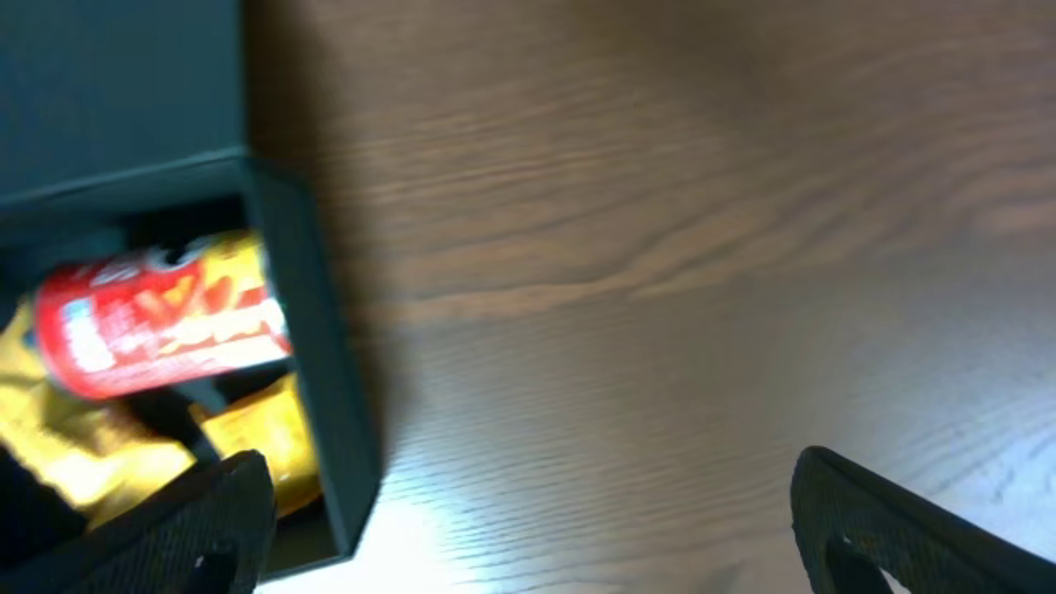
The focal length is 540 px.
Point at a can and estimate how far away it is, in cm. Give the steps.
Location: (159, 315)
Edges: (39, 343), (269, 291)
Apparent size = √((269 − 39)² + (343 − 291)²) = 236 px
Physical size ≈ 9.0 cm
Depth = focal length × physical size / apparent size = 540 × 9.0 / 236 = 20.6 cm
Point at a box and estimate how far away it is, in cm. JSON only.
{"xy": [134, 172], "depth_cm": 20.9}
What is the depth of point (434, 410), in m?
0.315
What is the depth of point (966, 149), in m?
0.345
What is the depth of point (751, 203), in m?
0.330
